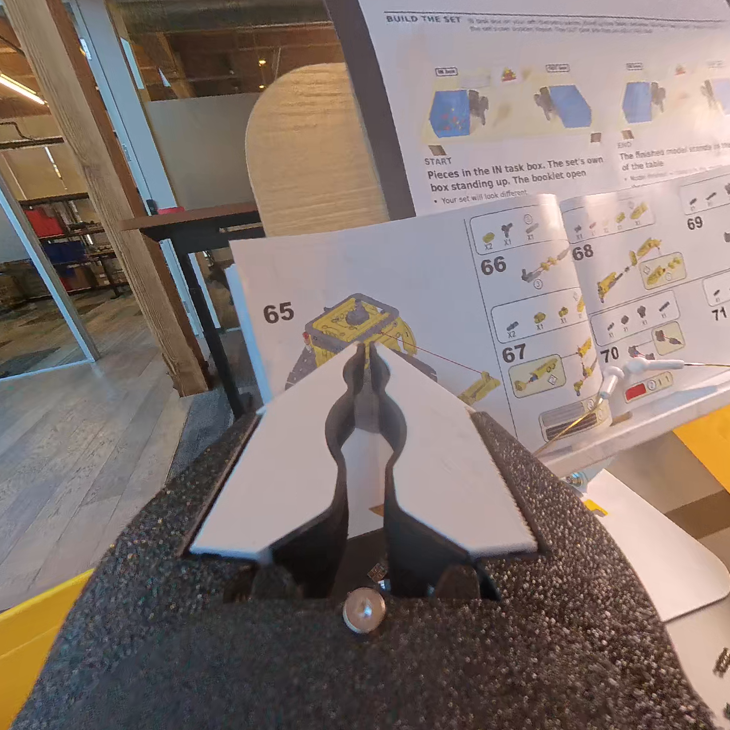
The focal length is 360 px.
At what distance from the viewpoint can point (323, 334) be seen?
0.16m

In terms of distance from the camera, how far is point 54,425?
2.24 m

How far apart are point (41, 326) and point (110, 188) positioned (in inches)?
170.31

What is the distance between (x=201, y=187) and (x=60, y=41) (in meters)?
1.47

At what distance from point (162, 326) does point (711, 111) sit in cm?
235.9

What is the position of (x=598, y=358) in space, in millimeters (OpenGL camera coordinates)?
(133, 3, -201)

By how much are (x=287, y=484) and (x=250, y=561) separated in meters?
0.02

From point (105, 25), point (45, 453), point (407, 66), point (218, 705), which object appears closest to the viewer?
point (218, 705)

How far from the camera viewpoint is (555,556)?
6.1 cm

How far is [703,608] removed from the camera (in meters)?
0.24

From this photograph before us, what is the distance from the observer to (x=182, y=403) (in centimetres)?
224.6

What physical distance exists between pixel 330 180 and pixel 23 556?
1.82m

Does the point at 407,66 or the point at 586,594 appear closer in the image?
the point at 586,594

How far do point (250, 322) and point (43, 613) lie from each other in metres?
0.25

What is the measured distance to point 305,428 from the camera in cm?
9.1

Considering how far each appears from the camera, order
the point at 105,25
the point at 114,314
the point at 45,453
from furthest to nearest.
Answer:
1. the point at 114,314
2. the point at 105,25
3. the point at 45,453

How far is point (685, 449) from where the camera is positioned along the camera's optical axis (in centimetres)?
38.6

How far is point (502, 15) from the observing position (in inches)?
8.32

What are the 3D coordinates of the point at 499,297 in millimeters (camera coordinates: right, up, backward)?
(67, 33, -177)

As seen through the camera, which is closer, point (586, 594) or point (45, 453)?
point (586, 594)

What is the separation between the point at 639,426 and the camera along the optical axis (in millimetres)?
188

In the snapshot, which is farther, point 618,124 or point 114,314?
point 114,314

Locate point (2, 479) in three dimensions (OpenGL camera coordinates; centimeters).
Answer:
(-176.7, -56.7, -176.7)
